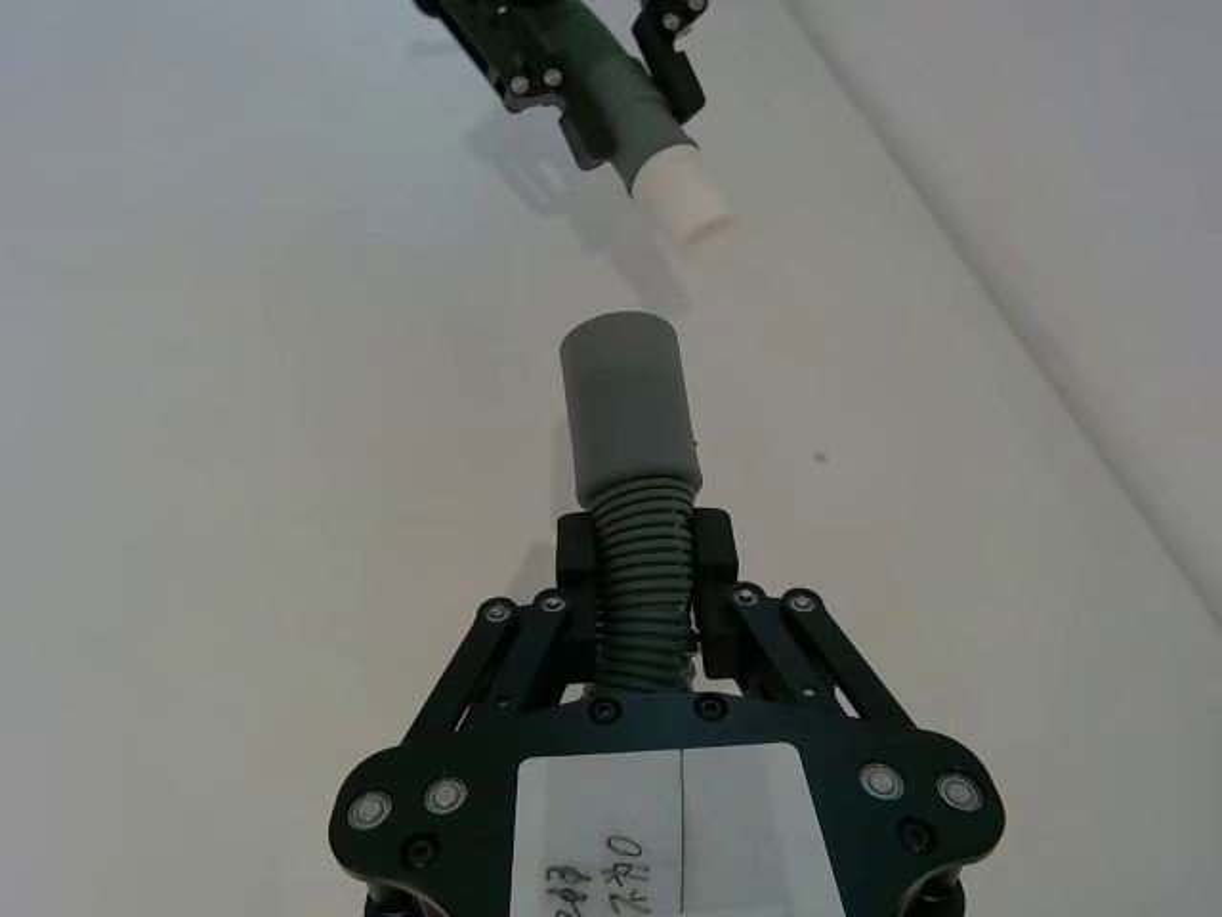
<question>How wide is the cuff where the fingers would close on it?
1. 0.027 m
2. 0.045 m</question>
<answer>1</answer>
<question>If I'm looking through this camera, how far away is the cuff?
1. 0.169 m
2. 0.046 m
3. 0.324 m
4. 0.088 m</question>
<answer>1</answer>
